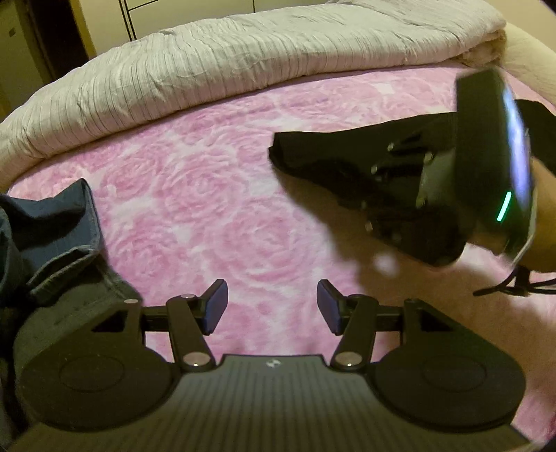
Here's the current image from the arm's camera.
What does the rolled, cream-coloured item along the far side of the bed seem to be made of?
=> Quilted, padded fabric
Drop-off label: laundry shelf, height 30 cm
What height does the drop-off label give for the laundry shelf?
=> The label gives a height of 30 cm.
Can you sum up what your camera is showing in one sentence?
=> I see a bed with a pink patterned cover, with dark clothing lying on it and black gripper parts in the foreground.
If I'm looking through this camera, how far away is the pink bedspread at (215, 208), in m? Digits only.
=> 0.377
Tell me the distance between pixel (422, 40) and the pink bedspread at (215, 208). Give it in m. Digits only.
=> 0.797
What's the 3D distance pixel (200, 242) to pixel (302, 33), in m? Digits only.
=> 0.544
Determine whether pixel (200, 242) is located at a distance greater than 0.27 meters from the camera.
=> Yes.
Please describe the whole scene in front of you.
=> My black gripper fingers reach in from the bottom of the view over a bed with a pale pink patterned cover. Dark fabric lies at the left and toward the upper right, and a rolled, cream-coloured quilted piece of bedding runs along the far side. At the right, a blurry dark device is close to the camera, with part of a person's arm visible near it.
